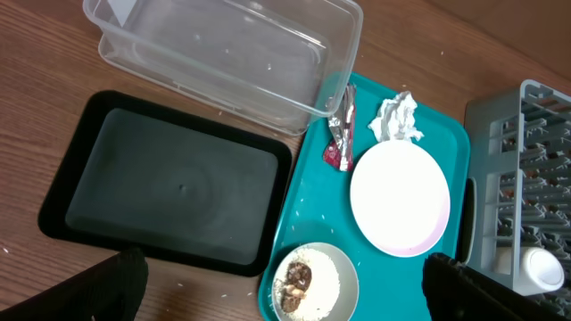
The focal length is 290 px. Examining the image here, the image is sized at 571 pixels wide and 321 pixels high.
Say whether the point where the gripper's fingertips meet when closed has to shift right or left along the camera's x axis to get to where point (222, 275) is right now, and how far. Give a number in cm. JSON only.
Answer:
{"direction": "left", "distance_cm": 8.5}

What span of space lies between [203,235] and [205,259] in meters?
0.03

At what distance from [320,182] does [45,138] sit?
14.82 inches

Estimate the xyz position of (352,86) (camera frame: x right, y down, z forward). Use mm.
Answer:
(105, -118, 456)

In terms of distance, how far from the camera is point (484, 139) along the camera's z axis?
51.6 centimetres

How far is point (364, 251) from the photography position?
45.0 cm

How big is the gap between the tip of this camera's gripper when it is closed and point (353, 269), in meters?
0.33

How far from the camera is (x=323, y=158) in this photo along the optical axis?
0.46 meters

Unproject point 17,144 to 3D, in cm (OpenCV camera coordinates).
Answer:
(-33.5, -2.2, 35.8)

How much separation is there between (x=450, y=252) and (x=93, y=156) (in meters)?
0.56

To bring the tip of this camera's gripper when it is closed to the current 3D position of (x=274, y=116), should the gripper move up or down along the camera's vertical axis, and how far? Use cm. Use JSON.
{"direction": "up", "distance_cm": 10.1}

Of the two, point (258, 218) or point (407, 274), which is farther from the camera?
point (407, 274)

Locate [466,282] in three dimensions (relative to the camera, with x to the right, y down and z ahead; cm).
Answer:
(4.7, 3.1, 7.4)

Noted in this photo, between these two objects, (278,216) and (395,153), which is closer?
(278,216)

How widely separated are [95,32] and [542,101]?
2.449 feet

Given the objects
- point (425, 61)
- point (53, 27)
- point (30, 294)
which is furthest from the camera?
point (425, 61)

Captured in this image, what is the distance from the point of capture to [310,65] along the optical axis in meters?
0.49

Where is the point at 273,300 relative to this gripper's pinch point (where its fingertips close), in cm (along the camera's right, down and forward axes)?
(-1.5, 14.5, 27.3)

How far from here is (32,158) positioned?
0.36 m

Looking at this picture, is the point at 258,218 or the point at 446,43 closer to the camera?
the point at 258,218

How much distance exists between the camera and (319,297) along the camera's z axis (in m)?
0.40

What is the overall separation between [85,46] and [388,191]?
502 millimetres

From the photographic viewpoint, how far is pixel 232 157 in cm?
42.4

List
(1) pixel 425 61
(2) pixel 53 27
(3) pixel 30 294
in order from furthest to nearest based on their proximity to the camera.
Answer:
(1) pixel 425 61 → (2) pixel 53 27 → (3) pixel 30 294

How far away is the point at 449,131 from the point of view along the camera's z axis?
0.54 metres

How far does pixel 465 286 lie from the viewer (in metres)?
0.07

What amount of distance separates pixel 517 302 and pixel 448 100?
582 millimetres
